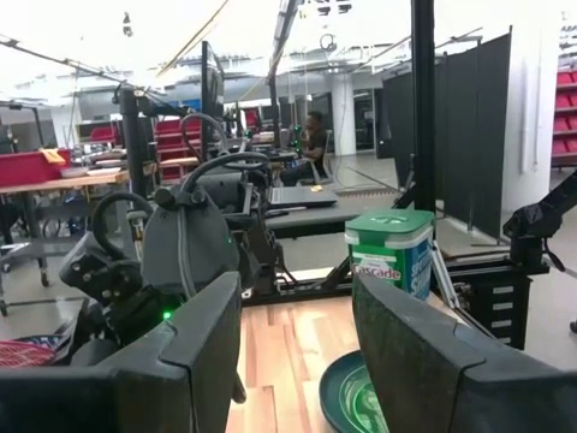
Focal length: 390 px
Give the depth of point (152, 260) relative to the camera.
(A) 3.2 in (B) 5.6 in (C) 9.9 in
C
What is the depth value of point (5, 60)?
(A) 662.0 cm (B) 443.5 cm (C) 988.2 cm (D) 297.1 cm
B
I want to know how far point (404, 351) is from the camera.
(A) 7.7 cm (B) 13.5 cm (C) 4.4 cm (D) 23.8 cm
A
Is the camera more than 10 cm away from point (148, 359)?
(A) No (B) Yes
A
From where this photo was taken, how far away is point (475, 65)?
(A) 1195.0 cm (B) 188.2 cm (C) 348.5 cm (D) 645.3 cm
C
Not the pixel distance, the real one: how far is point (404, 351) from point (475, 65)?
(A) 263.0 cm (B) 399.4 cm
B
